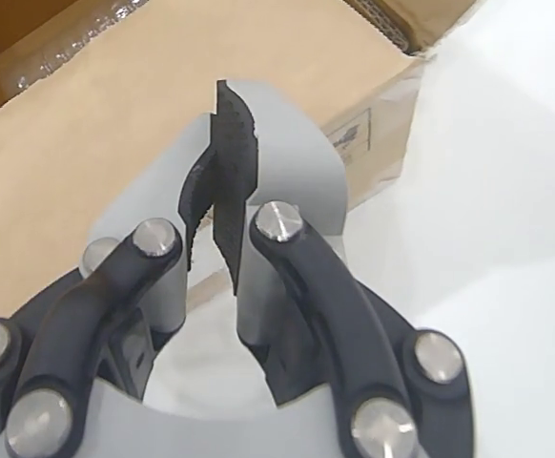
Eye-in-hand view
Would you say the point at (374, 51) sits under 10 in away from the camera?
yes
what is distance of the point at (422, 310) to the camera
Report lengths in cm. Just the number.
27.7
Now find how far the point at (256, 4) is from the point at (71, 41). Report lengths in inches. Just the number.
10.0
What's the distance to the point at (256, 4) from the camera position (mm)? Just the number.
180
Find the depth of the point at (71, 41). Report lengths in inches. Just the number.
14.0
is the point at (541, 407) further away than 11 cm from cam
yes
